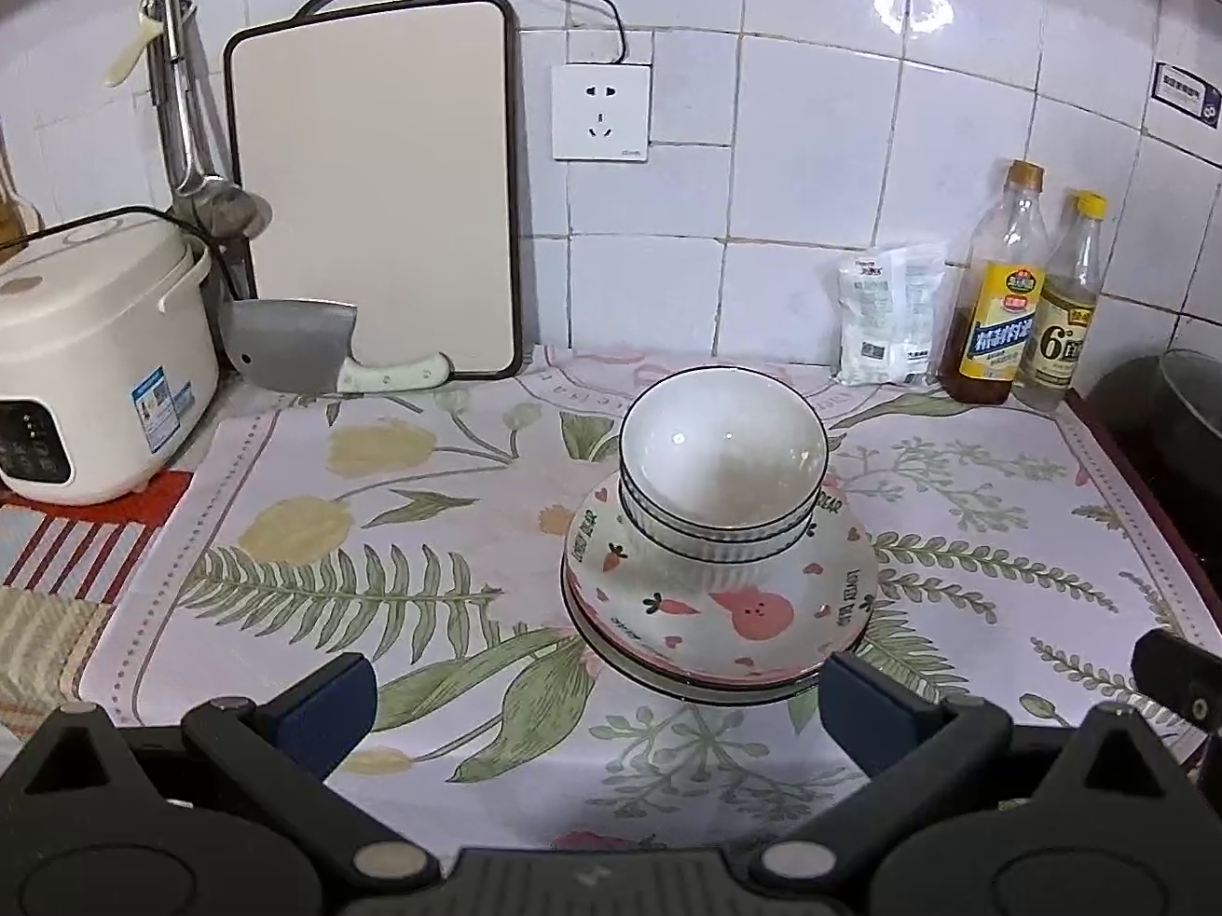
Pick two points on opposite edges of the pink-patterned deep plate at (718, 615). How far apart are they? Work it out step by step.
True size ≈ 19.5 cm
Edges: (561, 573), (874, 597)
Size in pixels = √((874 − 561)² + (597 − 573)²) = 314 px
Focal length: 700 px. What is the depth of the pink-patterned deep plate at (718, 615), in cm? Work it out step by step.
Distance = focal length × true size / size in pixels = 700 × 19.5 / 314 = 43.5 cm
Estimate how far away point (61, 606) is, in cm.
45.1
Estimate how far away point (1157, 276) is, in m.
0.590
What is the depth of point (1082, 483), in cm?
56.6
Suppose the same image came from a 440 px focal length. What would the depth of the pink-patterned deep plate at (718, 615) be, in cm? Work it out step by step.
Distance = focal length × true size / size in pixels = 440 × 19.5 / 314 = 27.3 cm
